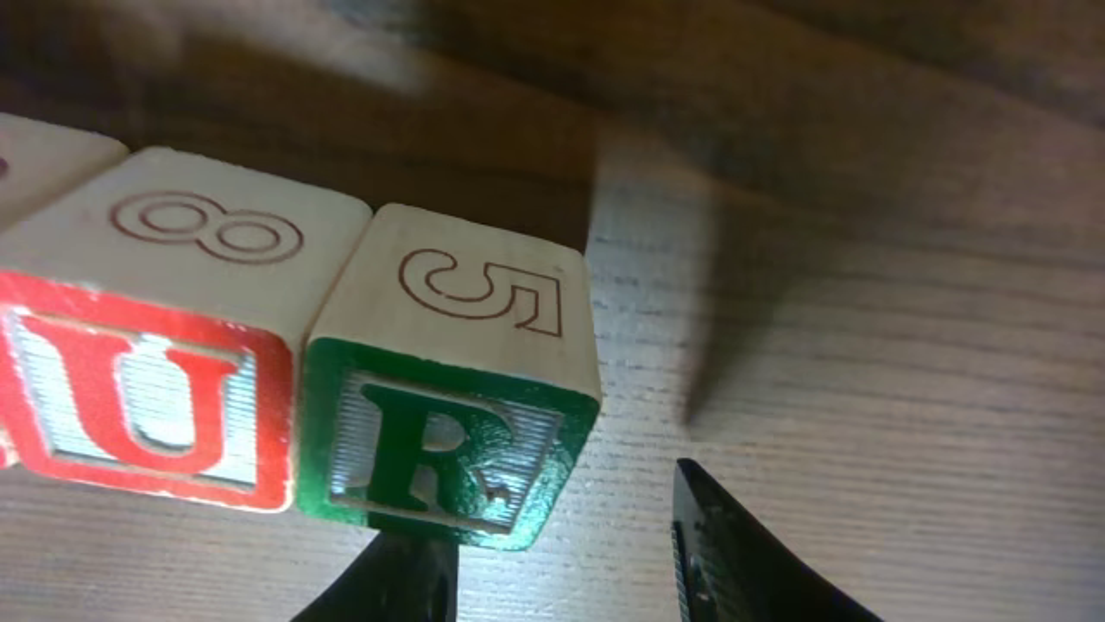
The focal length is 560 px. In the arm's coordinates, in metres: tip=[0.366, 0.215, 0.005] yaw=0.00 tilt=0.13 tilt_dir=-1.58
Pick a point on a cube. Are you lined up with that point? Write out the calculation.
Cube: pixel (451, 398)
Spot straight below the gripper: (546, 453)
Gap right in the picture ≈ -0.009 m
Gap up in the picture ≈ 0.043 m
Picture right, in the arm's axes = (cos(yaw), sin(yaw)) = (cos(0.00), sin(0.00)) = (1.000, 0.000)
Picture up, in the arm's axes = (-sin(yaw), cos(yaw)) = (0.000, 1.000)
Move = gap right * picture right + gap up * picture up = -0.009 * (1.000, 0.000) + 0.043 * (0.000, 1.000) = (-0.009, 0.043) m
Goal = tip + move = (0.366, 0.215) + (-0.009, 0.043) = (0.357, 0.258) m
Length of the move = sqrt((-0.009)^2 + 0.043^2) = 0.044 m
Lined up (within 0.02 m)? 0.044 >= 0.02, so no
